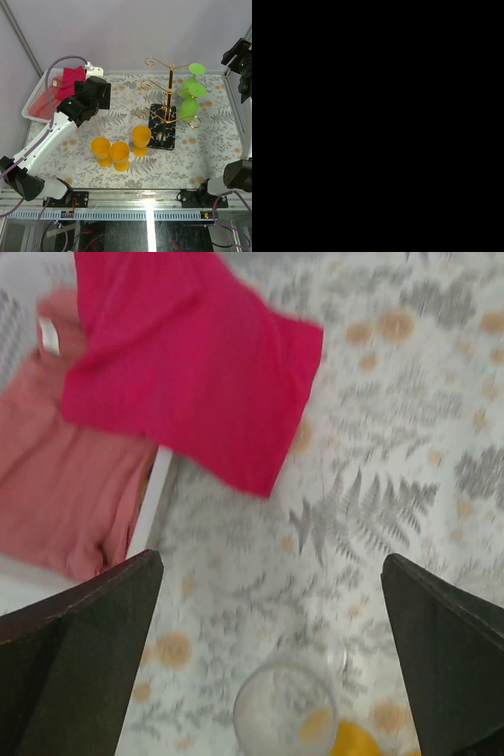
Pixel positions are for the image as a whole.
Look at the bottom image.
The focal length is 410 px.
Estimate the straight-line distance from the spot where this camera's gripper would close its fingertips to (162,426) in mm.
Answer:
248

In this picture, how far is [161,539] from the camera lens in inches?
18.20

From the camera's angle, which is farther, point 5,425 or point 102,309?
point 5,425

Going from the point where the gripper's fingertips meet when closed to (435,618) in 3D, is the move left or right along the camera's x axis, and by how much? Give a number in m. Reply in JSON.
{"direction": "right", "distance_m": 0.040}

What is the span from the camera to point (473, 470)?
0.40 metres

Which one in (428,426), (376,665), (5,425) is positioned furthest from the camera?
(5,425)

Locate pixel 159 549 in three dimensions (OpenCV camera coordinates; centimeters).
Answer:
(-10.3, 5.1, 46.0)

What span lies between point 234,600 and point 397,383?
0.963 ft

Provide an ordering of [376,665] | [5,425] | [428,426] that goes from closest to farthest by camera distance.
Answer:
[376,665] < [428,426] < [5,425]

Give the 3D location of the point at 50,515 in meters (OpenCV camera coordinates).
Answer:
(-0.211, 0.012, 0.439)

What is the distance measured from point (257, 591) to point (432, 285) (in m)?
0.40

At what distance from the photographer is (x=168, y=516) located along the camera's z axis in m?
0.47

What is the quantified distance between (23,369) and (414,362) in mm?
434

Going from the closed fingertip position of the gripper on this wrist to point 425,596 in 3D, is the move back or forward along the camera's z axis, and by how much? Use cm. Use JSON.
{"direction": "back", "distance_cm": 4.5}

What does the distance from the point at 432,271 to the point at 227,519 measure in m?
0.37

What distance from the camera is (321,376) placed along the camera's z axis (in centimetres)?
46.1

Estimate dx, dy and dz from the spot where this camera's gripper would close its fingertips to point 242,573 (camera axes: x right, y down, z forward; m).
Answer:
(-0.015, 0.053, 0.285)

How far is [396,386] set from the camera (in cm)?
44.0

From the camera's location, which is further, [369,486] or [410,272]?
[410,272]

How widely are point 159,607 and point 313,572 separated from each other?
0.17 meters

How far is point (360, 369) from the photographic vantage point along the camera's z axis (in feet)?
1.49

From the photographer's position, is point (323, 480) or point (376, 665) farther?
point (323, 480)

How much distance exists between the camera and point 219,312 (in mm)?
376

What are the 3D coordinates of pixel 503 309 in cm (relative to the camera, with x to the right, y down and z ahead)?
(27.6, -21.5, 43.1)

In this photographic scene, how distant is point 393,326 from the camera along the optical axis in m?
0.46

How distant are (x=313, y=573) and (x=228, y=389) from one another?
0.20 metres

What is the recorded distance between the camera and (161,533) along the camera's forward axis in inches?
18.27
